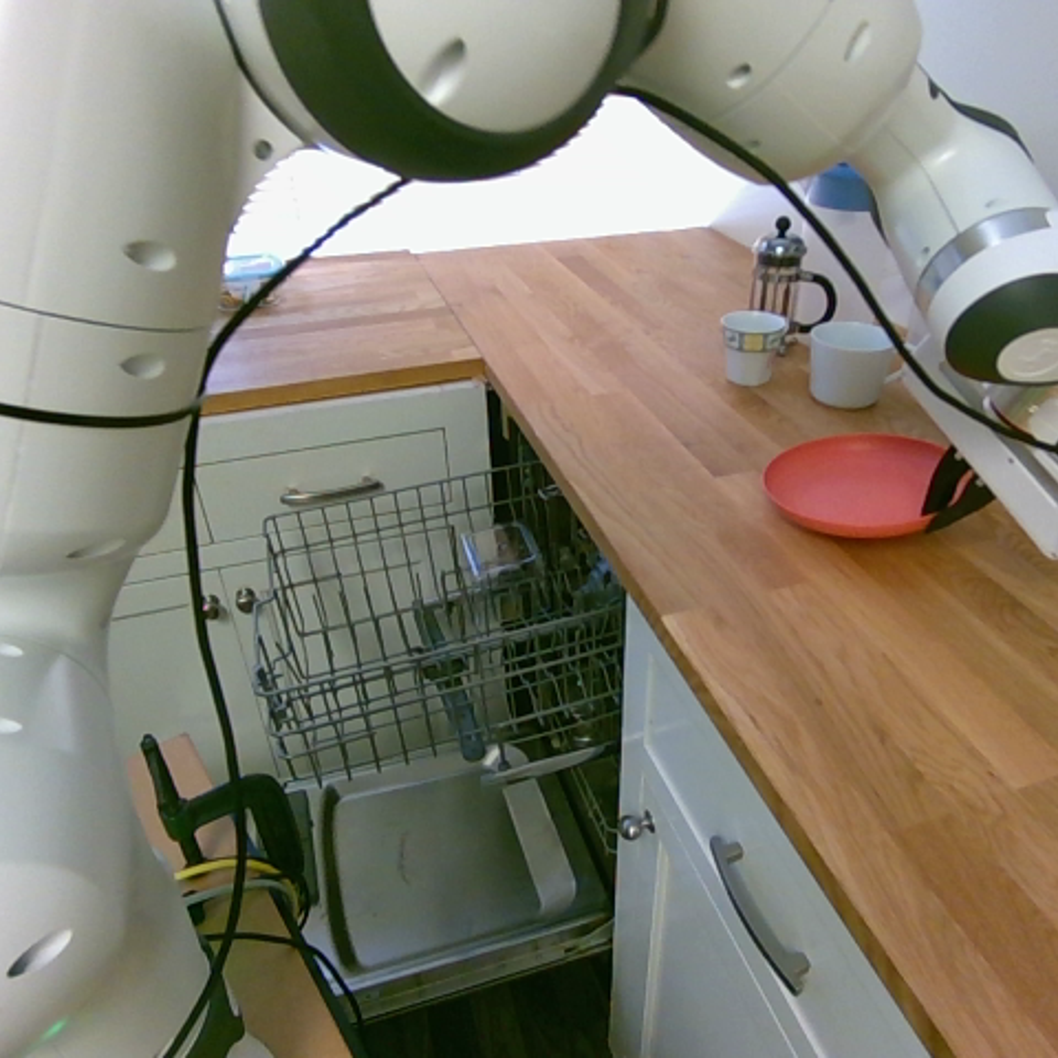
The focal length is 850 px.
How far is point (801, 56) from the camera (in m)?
0.326
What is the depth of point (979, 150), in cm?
51.7
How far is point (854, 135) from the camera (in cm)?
35.7
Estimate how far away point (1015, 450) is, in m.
0.633
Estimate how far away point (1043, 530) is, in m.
0.627
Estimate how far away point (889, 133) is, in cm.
49.7
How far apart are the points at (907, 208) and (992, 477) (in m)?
0.230
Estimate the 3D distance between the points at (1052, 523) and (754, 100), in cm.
42.3
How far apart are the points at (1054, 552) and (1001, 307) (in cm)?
23.2
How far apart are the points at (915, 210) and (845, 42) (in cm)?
23.2
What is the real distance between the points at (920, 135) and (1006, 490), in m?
0.277
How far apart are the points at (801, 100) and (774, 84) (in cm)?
1.2
